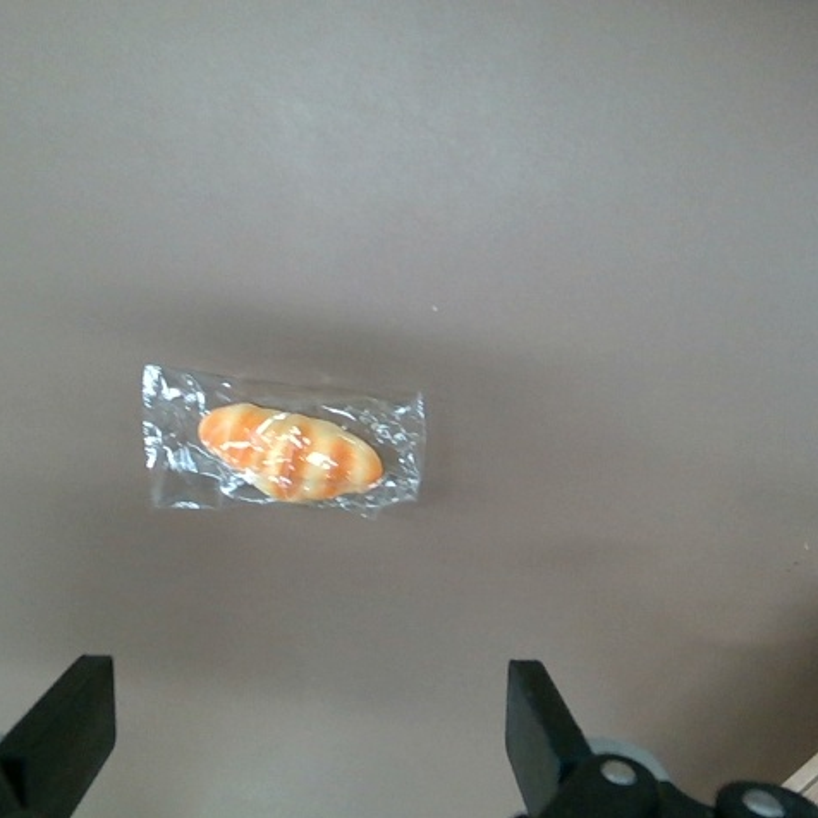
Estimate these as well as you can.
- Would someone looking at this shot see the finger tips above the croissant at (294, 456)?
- no
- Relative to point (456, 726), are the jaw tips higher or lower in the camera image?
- higher
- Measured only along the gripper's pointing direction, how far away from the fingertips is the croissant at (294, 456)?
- 298 mm
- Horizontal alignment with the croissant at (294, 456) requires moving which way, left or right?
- left
